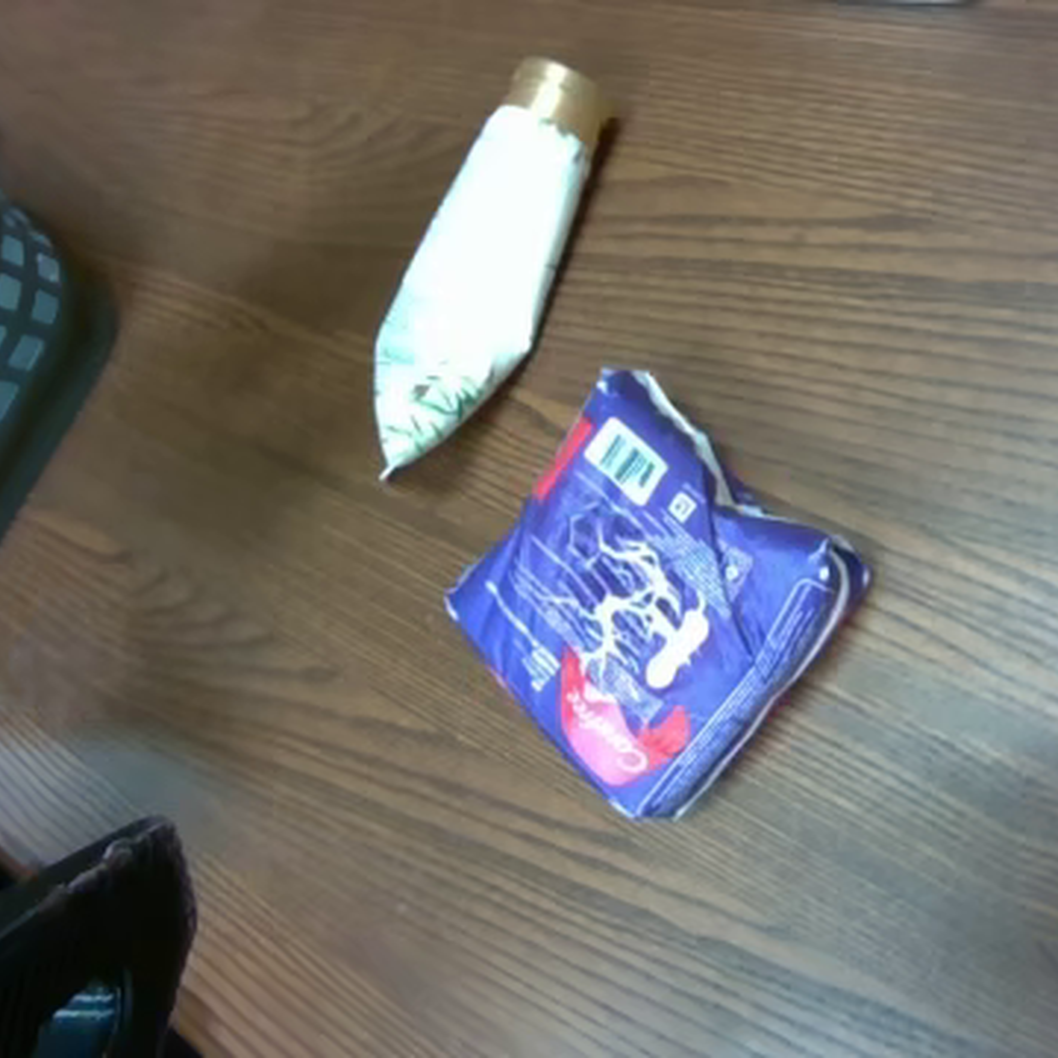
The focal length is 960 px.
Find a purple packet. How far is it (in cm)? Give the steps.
Position in the image: (653, 603)
Endpoints: (527, 502), (769, 707)
Size in pixels = sqrt((769 - 527)^2 + (707 - 502)^2) = 317 px
Real size: about 12.2 cm
Distance from the camera = focal length * real size / size in pixels = 960 * 12.2 / 317 = 36.9 cm
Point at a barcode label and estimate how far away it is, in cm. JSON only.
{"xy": [627, 459], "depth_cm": 35.9}
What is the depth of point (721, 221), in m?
0.429
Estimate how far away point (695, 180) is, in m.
0.438
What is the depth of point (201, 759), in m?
0.509
